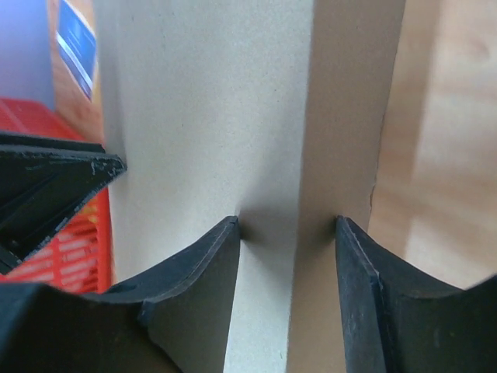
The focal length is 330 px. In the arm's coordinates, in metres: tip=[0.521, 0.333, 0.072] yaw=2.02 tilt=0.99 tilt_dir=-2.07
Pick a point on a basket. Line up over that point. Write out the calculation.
Basket: at (70, 264)
Where the gripper would land: (272, 224)
Error right in the picture ~ -0.345 m
Error up in the picture ~ -0.107 m
Picture right, in the arm's axes = (cos(yaw), sin(yaw)) = (cos(2.02), sin(2.02)) = (-0.434, 0.901)
Picture up, in the arm's axes = (-sin(yaw), cos(yaw)) = (-0.901, -0.434)
Move = error right * picture right + error up * picture up = -0.345 * (-0.434, 0.901) + (-0.107) * (-0.901, -0.434) = (0.246, -0.264) m
Target = tip + move = (0.521, 0.333) + (0.246, -0.264) = (0.767, 0.069) m
Distance to move = sqrt(0.246**2 + (-0.264)**2) = 0.361 m
Lined up before moving (within 0.02 m)? 0.361 >= 0.02, so no
